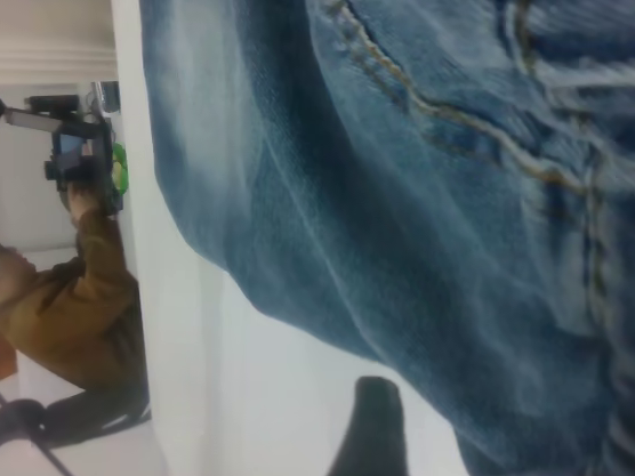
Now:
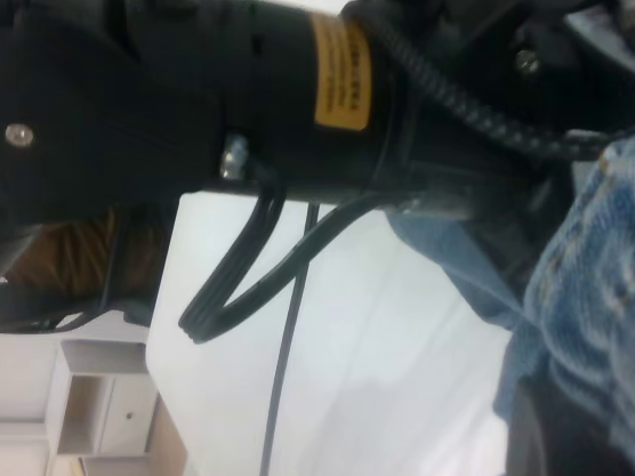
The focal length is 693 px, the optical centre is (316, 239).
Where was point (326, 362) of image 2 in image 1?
[220, 383]
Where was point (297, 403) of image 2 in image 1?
[216, 428]
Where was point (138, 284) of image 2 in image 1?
hidden
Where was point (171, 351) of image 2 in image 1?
[161, 411]
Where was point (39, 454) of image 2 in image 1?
out of view
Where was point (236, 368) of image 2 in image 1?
[189, 411]
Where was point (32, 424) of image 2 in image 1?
out of view
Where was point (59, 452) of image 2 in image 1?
out of view
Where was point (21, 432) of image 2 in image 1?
out of view
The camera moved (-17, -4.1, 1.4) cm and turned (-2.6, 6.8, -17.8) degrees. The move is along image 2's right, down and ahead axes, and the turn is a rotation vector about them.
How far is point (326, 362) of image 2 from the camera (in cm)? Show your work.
In image 1: (220, 383)
Lens distortion: small
With the camera's turn undone = (220, 383) rotated by (2.6, -6.8, 17.8) degrees = (101, 305)
Parallax in x = 101 − 326 = -225 px
Pixels from centre = 101 − 316 = -215 px
Depth = (focal length × move right − pixels from centre × move ahead) / parallax = (693 × (-17) − (-215) × 1.4) / (-225) = (-11781 − (-301)) / (-225) = -11480 / (-225) = 51.0 cm
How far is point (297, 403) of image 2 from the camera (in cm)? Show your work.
In image 1: (216, 428)
Lens distortion: small
With the camera's turn undone = (216, 428) rotated by (2.6, -6.8, 17.8) degrees = (83, 347)
Parallax in x = 83 − 297 = -214 px
Pixels from centre = 83 − 316 = -233 px
Depth = (focal length × move right − pixels from centre × move ahead) / parallax = (693 × (-17) − (-233) × 1.4) / (-214) = (-11781 − (-326.2)) / (-214) = -11454.8 / (-214) = 53.5 cm
